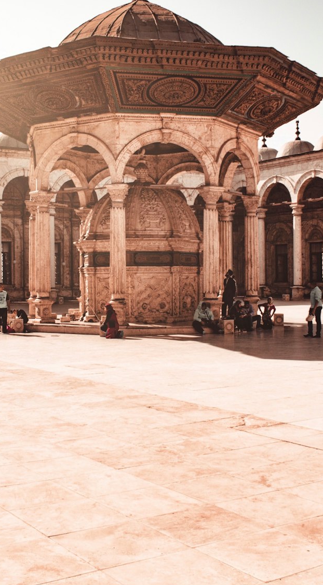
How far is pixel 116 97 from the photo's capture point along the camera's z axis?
47.0 feet

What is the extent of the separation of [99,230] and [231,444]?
1136 cm

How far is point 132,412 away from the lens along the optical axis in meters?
6.35

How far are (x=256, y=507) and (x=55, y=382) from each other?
14.9 feet

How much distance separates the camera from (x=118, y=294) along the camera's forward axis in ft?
48.5

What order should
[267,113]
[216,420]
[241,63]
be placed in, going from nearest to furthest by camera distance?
[216,420] → [241,63] → [267,113]

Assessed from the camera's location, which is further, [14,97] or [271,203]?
[271,203]

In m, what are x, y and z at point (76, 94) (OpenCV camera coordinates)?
(-1.68, -3.89, 14.63)

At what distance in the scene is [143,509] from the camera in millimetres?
3792

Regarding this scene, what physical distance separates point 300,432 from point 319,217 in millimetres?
31114

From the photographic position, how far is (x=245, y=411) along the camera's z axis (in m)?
6.45

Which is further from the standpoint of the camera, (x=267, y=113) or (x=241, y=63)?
(x=267, y=113)

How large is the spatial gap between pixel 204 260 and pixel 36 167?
412 centimetres

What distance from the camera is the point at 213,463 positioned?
4.71 m

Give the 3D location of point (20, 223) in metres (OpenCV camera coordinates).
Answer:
(-6.33, -3.08, 33.74)

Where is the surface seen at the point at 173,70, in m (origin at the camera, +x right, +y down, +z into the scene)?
(0.23, -4.12, 13.88)

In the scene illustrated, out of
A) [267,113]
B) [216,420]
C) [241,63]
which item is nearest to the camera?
[216,420]

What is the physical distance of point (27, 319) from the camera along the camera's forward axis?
15835 mm

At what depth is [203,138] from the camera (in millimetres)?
15176

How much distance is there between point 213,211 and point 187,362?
5.79 metres

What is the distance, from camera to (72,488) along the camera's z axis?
4.15 meters

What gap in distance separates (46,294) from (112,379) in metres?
8.12

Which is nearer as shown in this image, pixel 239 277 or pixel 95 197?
pixel 95 197
